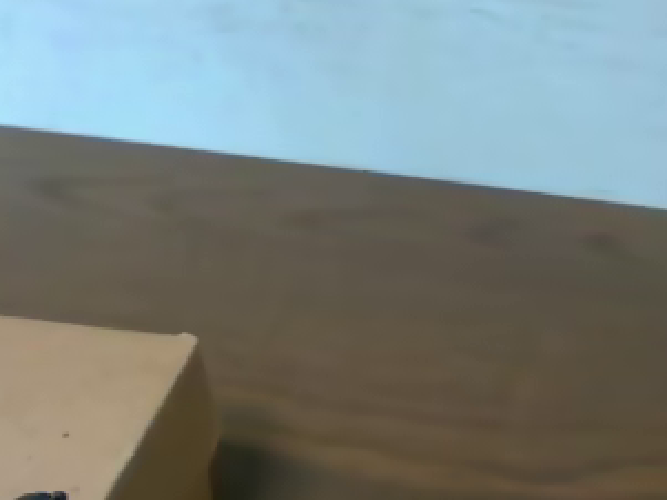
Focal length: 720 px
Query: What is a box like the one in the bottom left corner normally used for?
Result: It is normally used for storing or carrying things.
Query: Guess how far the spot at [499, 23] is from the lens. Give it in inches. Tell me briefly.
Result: Estimated at 21.5 inches.
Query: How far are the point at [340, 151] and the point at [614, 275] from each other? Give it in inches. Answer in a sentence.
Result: That's roughly 9.9 inches.
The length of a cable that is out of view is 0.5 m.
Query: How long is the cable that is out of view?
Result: 0.5 m
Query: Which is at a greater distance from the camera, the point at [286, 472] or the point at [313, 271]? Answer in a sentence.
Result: The point at [313, 271] is the more distant one.
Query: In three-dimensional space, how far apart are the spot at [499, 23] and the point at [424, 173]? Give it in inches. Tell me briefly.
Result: Straight line: 5.4 inches.
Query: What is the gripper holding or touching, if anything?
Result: No gripper can be clearly seen holding or touching anything in this photo.
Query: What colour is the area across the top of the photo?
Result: Pale blue
